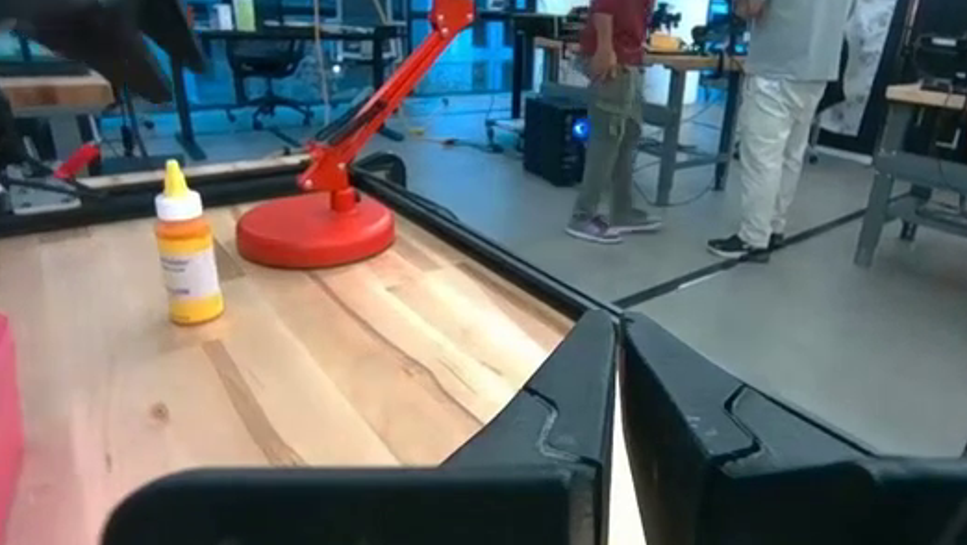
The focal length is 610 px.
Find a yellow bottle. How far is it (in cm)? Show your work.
Pixel: (184, 227)
Opposite edges: (171, 160), (199, 324)
Span in pixels = sqrt((199 - 171)**2 + (324 - 160)**2) = 166 px
Real span ~ 12.1 cm
Distance = focal length * real span / span in pixels = 610 * 12.1 / 166 = 44.5 cm
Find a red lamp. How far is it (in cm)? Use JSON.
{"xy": [326, 227], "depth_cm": 58.1}
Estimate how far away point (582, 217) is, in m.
2.75
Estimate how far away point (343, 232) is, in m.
0.57
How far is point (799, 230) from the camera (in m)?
2.91
